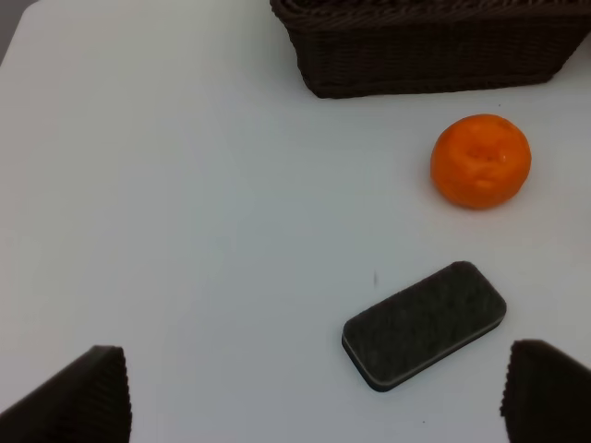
Operator question: is the dark eraser at x=425, y=323 to the gripper's left in this view? Write 1 for yes and 0 for no.
0

Along the direction of approach, how far does the dark eraser at x=425, y=323 lie ahead of the tips (cm)? Use a full sentence.
The approach depth from the fingertips to the dark eraser at x=425, y=323 is about 22.0 centimeters.

What's the left-right separation from the fingertips to the wrinkled orange at x=480, y=161 (cm)? Use a full sentence.
Relative to the jaws, the side-to-side position of the wrinkled orange at x=480, y=161 is 13.3 centimeters to the right.

